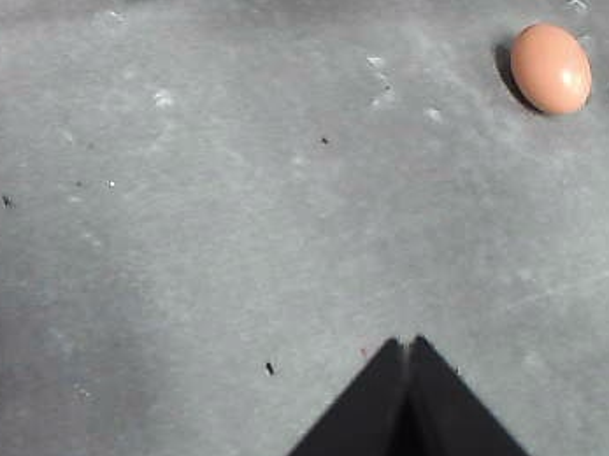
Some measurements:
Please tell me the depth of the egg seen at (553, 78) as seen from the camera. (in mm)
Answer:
466 millimetres.
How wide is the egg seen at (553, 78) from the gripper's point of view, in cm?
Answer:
4.7 centimetres or so.
